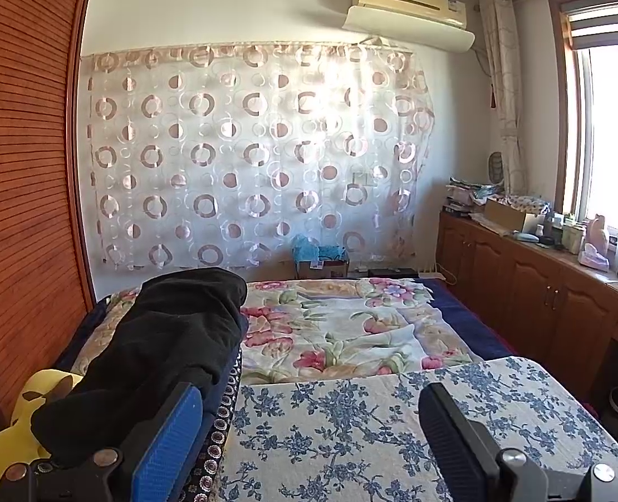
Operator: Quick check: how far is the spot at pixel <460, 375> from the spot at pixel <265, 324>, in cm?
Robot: 77.8 cm
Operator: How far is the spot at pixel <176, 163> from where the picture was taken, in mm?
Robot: 1829 mm
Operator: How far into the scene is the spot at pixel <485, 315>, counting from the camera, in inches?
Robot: 67.5 in
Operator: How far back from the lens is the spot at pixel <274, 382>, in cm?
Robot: 80.7 cm
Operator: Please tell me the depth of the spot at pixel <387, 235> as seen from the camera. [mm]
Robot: 2127 mm
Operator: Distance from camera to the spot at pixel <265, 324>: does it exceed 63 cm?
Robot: Yes
